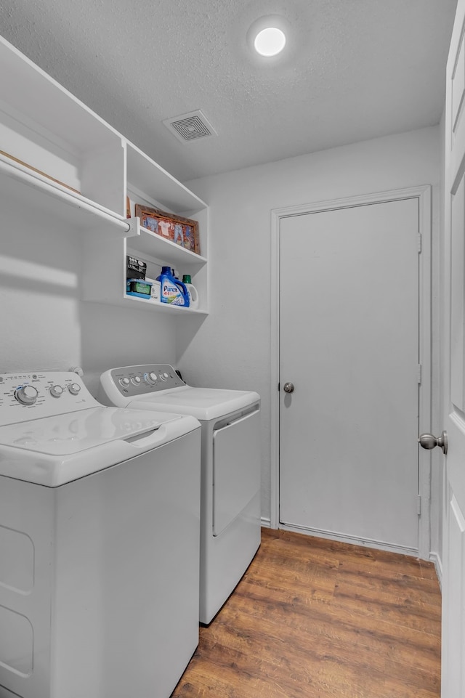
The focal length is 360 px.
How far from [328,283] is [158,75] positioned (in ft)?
4.52

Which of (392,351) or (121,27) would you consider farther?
(392,351)

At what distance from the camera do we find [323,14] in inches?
51.6

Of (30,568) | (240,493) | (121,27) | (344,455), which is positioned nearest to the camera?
(30,568)

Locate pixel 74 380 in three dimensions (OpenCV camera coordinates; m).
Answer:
(-0.70, 0.14, 1.58)

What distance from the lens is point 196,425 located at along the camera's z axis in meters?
1.37

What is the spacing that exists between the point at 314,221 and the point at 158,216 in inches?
38.4

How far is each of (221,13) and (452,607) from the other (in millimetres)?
1953

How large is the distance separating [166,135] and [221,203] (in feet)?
1.91

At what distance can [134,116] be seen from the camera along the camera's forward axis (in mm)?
1870

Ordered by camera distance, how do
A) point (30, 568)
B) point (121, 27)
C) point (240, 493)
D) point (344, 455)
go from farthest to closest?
point (344, 455)
point (240, 493)
point (121, 27)
point (30, 568)

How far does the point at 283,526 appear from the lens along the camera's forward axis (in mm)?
2311

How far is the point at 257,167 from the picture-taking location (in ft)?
7.88

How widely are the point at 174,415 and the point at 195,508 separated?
1.17 ft

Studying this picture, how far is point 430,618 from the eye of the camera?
1558 mm

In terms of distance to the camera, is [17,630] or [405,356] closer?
[17,630]

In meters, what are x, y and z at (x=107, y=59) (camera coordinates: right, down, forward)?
(-0.53, -1.22, 1.51)

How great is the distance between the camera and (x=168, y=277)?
2.21 m

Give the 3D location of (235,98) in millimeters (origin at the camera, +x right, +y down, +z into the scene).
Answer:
(12, -1227, 1752)

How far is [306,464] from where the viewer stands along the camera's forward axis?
225 cm

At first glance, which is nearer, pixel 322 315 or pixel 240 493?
pixel 240 493

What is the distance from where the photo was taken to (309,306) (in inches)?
88.7

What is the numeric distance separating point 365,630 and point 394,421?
40.1 inches
